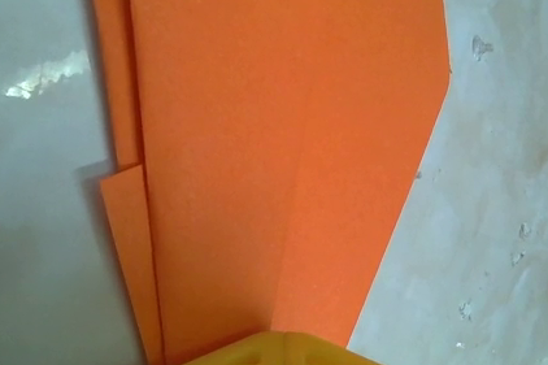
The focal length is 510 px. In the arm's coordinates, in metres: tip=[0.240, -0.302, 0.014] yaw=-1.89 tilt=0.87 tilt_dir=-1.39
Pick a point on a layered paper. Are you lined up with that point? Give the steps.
Layered paper: pixel (273, 90)
Spot straight below the gripper: (265, 352)
Error right in the picture ~ -0.001 m
Error up in the picture ~ 0.049 m
Picture right, in the arm's axes = (cos(yaw), sin(yaw)) = (cos(-1.89), sin(-1.89)) = (-0.314, -0.949)
Picture up, in the arm's axes = (-sin(yaw), cos(yaw)) = (0.949, -0.314)
Move = error right * picture right + error up * picture up = -0.001 * (-0.314, -0.949) + 0.049 * (0.949, -0.314) = (0.047, -0.014) m
New position = tip + move = (0.240, -0.302) + (0.047, -0.014) = (0.287, -0.316) m
Distance to move = sqrt(0.047**2 + (-0.014)**2) = 0.049 m
Lined up (within 0.02 m)? 0.049 >= 0.02, so no
